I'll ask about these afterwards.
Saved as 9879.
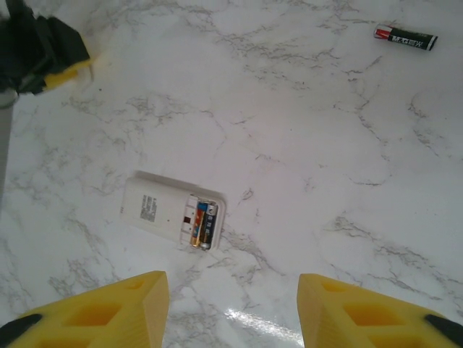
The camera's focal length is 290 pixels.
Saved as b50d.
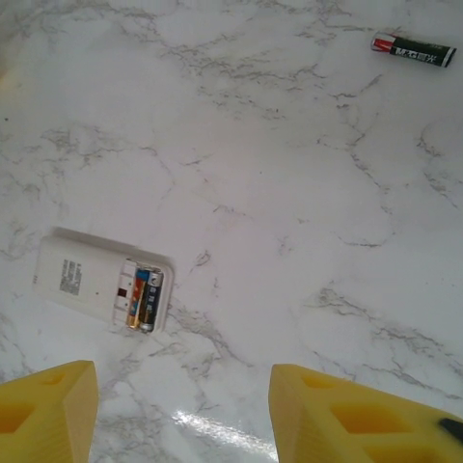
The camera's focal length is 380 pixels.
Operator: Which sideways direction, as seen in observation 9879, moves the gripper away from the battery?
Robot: Left
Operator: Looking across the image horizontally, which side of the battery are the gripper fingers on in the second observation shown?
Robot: Left
